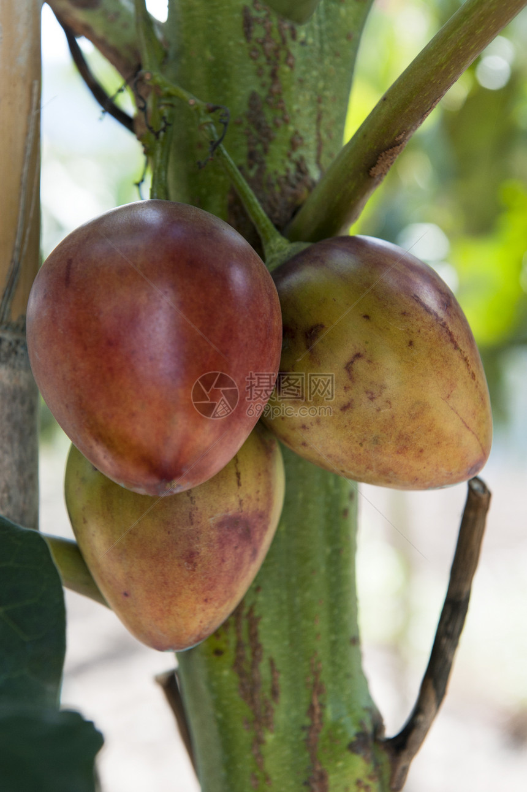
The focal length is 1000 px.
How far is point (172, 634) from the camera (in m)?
0.203
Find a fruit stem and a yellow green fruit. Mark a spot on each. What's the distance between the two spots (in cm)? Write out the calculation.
Fruit stem: pixel (230, 168), depth: about 20.4 cm
Yellow green fruit: pixel (378, 368), depth: about 18.9 cm
Offset across the image: about 5.0 cm
Depth offset = 20.4 - 18.9 = 1.5 cm
Total distance = sqrt(offset across the image^2 + depth offset^2) = sqrt(5.0^2 + 1.5^2) = 5.2 cm
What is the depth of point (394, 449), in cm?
19.1
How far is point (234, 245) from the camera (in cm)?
18.2
